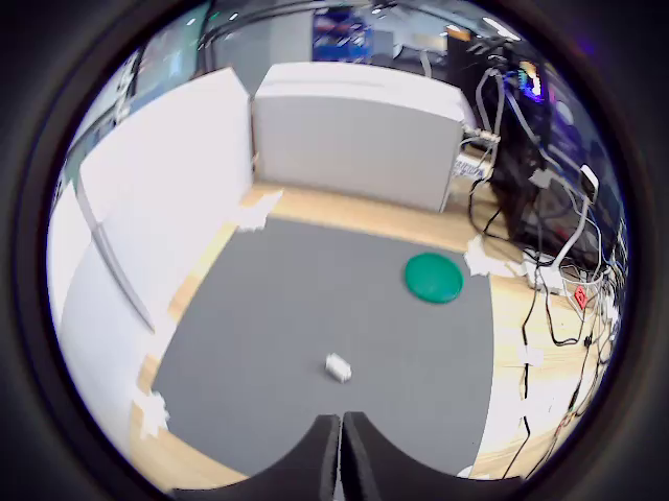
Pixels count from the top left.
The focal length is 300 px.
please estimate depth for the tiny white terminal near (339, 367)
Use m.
About 0.273 m.
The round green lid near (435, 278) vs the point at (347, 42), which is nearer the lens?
The round green lid near (435, 278).
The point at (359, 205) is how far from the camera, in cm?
About 49.3 cm.
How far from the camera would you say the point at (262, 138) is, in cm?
About 46.6 cm.
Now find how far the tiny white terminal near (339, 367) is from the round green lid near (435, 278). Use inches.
About 7.3 in.
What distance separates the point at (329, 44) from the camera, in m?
About 3.510 m.
